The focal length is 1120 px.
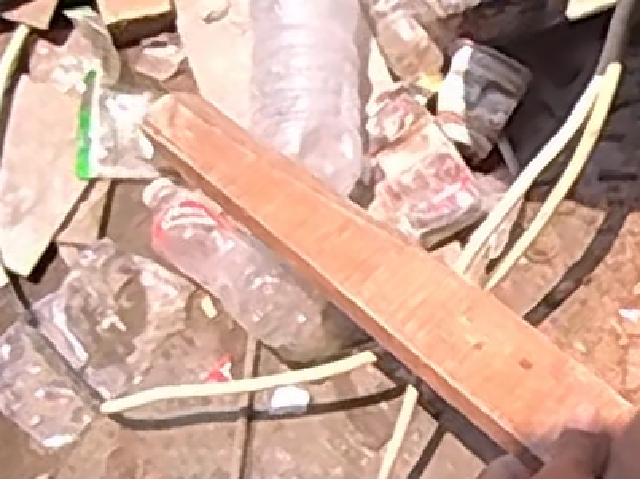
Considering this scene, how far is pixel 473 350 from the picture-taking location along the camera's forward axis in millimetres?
585

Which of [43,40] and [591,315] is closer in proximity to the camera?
[591,315]

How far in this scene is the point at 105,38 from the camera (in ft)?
3.072

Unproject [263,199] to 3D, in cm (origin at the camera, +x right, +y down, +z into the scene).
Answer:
(-3.2, -2.3, 65.4)

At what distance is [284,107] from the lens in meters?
0.828

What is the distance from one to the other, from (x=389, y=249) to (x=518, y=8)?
32.0 centimetres

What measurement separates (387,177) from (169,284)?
0.619 feet

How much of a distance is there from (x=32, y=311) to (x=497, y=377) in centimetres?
43.0

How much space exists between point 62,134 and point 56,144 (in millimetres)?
13

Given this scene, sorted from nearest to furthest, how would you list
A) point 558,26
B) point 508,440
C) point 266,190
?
1. point 508,440
2. point 266,190
3. point 558,26

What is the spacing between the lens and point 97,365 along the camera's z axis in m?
0.864

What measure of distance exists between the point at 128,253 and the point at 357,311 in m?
0.329

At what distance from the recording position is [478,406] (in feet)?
1.875

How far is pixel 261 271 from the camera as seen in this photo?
0.756 metres

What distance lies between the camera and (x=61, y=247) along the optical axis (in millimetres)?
894

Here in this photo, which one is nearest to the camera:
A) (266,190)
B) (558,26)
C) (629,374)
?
(266,190)

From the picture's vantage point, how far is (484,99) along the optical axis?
88.0 cm

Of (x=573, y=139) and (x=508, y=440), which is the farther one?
(x=573, y=139)

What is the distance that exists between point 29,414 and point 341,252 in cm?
33.9

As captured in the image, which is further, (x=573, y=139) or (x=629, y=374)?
(x=629, y=374)

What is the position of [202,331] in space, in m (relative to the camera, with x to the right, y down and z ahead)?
(-0.089, 0.071, 0.874)

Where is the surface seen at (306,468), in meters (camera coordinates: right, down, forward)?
(-0.009, 0.168, 0.826)

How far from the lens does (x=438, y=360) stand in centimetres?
58.7
